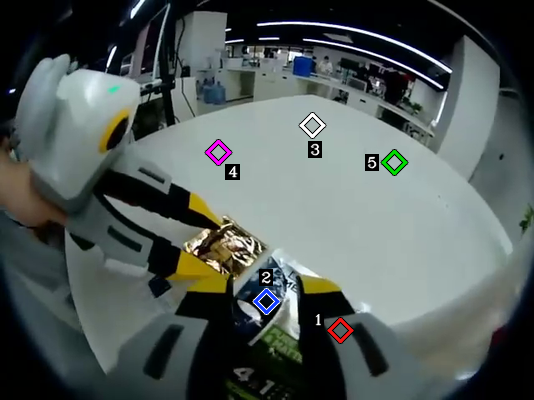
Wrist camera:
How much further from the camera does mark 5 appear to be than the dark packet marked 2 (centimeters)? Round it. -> 22
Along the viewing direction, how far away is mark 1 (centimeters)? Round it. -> 5
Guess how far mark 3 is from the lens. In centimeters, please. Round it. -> 45
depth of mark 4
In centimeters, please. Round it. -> 31
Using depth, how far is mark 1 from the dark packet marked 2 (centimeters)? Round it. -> 10
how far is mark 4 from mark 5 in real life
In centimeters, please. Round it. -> 42
